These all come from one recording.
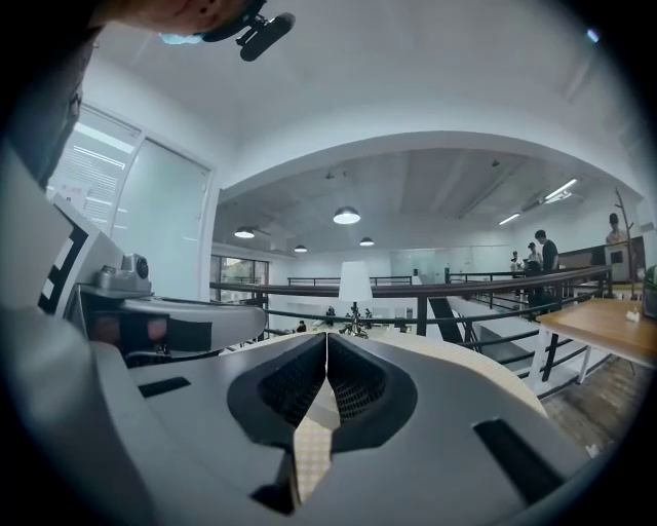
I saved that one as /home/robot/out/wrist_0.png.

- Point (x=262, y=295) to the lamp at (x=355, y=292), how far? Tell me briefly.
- Around 102 centimetres.
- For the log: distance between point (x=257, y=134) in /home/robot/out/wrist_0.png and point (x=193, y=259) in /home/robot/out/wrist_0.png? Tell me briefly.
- roughly 176 centimetres
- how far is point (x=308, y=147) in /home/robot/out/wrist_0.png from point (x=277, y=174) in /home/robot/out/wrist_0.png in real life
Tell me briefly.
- I'd say 43 centimetres.
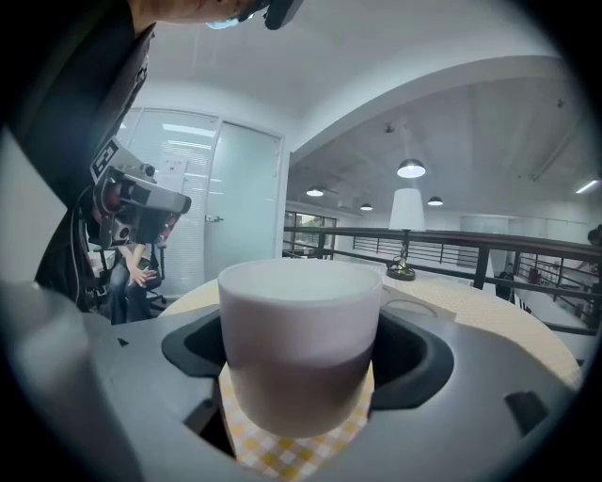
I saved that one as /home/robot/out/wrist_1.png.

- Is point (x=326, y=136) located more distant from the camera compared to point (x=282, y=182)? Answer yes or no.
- no
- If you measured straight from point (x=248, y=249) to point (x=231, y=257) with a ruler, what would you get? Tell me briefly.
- My estimate is 24 centimetres.
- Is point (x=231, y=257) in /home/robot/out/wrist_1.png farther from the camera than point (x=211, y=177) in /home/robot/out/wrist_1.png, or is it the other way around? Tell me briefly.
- That's point (x=231, y=257) in /home/robot/out/wrist_1.png.
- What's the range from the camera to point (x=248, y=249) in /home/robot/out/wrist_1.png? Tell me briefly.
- That's 183 centimetres.
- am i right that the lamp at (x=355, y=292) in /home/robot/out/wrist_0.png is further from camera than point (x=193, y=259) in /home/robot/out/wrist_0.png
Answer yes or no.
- no
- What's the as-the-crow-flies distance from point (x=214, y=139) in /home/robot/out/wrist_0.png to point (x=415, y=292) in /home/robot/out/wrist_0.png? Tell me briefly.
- Best guess: 266 centimetres.
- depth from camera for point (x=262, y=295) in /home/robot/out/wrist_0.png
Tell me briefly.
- Depth: 133 centimetres.
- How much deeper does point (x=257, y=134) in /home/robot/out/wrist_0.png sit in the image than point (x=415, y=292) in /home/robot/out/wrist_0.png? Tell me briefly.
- The gap is 74 centimetres.
